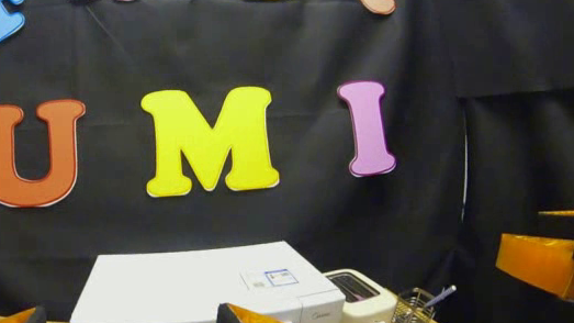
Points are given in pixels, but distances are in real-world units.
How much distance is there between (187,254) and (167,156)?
0.303 metres

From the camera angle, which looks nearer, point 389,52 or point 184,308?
point 184,308

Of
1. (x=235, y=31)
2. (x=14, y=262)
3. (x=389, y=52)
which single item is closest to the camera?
(x=14, y=262)

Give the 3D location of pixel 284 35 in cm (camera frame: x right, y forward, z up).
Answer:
(1.8, 93.5, 39.1)

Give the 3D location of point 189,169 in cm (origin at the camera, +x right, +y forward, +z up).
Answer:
(-24.0, 84.0, -2.3)

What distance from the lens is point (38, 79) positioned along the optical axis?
0.667m

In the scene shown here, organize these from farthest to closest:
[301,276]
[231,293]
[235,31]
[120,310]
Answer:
[235,31] → [301,276] → [231,293] → [120,310]

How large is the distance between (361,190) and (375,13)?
0.607 m

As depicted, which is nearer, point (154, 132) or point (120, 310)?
point (120, 310)

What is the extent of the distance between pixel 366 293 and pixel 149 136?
636 mm

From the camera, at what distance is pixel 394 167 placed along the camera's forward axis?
105.7cm

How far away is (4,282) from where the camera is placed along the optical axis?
0.609m

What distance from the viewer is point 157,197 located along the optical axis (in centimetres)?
80.4

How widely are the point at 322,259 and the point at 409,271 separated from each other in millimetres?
357

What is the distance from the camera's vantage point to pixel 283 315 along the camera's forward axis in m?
0.445

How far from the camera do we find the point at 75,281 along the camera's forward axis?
692mm

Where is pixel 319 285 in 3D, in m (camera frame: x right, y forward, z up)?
(0.065, 0.518, -0.210)

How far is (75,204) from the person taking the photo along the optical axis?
70.5 cm

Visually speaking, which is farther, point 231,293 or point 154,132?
point 154,132

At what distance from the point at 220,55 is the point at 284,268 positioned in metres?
0.608

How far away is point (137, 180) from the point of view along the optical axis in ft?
2.564

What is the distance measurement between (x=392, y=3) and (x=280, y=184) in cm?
74.9

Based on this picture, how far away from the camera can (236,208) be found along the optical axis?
891mm
